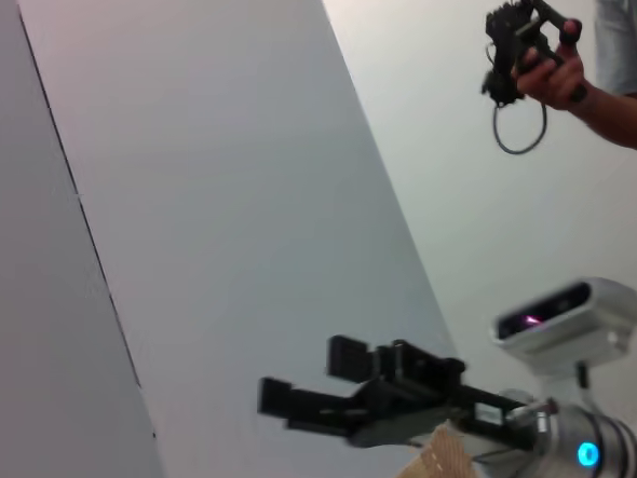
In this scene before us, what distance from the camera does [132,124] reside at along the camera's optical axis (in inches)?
34.33

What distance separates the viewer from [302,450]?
2.712 ft

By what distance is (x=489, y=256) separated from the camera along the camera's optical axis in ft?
7.69

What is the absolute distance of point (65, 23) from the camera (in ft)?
2.89

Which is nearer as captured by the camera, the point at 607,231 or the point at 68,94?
the point at 68,94

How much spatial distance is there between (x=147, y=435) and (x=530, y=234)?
1.75 m

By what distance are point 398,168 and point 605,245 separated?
779mm

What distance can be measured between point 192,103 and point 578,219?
1.64 m

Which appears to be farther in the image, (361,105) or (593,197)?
(593,197)

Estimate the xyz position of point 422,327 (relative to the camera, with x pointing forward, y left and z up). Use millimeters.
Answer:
(888, -141, -120)

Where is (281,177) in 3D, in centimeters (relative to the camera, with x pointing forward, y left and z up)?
(89.5, 5.1, 8.4)

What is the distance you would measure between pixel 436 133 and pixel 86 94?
5.674 feet

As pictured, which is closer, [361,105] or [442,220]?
[361,105]

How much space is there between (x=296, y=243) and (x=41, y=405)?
36.4 centimetres

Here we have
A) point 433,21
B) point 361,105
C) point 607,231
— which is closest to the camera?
point 361,105

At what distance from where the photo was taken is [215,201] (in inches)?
34.33

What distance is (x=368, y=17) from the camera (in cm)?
255.4

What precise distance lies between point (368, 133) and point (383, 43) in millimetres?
1698

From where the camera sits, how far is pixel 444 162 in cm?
241.4

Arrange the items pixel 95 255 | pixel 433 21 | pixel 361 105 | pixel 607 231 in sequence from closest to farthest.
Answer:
pixel 95 255 → pixel 361 105 → pixel 607 231 → pixel 433 21

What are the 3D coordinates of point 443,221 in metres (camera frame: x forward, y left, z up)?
(2.431, -0.461, 0.064)

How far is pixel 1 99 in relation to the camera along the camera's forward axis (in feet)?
2.57

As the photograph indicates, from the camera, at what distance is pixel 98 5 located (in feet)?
2.94
